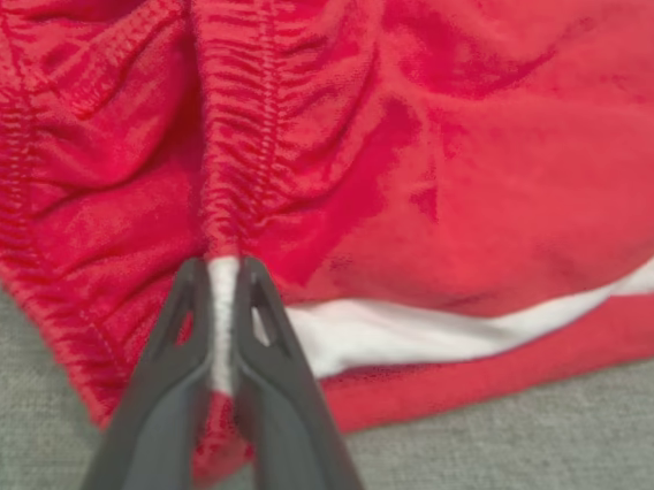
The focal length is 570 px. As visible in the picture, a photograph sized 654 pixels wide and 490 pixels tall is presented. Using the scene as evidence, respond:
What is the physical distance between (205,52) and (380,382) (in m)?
0.08

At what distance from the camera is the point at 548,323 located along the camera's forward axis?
0.13 m

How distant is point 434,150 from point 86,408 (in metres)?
0.10

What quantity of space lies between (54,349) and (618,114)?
14.3 centimetres

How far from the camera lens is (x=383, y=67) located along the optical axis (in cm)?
14.1

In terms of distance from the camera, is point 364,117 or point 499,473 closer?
point 499,473

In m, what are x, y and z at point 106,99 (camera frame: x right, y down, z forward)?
(-0.048, -0.033, 0.119)

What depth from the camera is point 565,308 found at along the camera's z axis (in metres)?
0.13

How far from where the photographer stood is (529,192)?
139mm

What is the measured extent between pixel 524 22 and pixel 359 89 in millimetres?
56

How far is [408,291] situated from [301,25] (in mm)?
68

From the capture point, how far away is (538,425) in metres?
0.12

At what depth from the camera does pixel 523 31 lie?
0.522 feet

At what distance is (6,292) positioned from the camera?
9.2 centimetres

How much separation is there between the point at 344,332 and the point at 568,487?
0.159ft

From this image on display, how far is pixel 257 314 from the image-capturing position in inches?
3.79

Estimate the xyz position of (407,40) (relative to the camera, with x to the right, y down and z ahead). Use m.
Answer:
(0.020, -0.052, 0.151)

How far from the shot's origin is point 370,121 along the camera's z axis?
13.3 centimetres

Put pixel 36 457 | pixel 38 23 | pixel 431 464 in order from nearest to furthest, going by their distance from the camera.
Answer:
pixel 36 457, pixel 431 464, pixel 38 23

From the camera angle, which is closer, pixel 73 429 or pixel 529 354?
pixel 73 429

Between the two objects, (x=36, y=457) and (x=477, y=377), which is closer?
(x=36, y=457)

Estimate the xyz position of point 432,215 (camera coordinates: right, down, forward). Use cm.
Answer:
(2.2, -0.6, 12.9)

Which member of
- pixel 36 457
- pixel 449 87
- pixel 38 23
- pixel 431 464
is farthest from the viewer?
pixel 449 87
